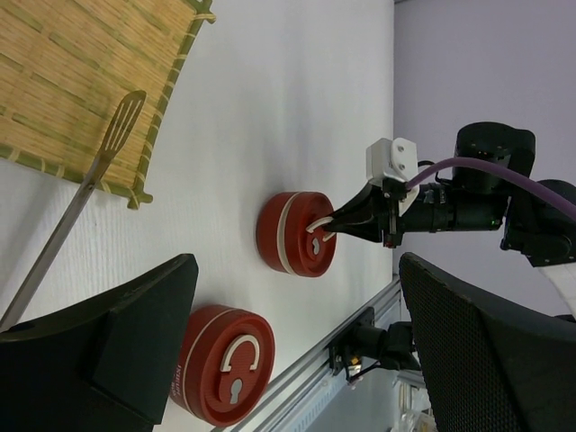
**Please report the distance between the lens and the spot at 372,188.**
15.5 inches.

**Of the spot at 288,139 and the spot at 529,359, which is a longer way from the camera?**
The spot at 288,139.

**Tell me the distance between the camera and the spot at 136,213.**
13.0 inches.

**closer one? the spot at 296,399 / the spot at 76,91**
The spot at 76,91.

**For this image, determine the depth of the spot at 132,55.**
12.2 inches.

